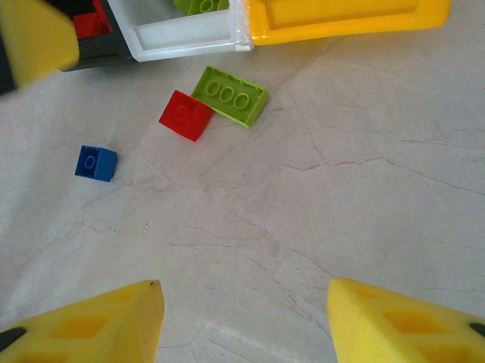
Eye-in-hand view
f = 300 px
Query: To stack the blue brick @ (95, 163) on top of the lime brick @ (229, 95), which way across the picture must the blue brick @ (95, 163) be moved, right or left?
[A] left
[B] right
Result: B
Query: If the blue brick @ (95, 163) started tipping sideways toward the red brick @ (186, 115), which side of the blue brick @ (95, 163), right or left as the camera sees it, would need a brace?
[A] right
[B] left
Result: A
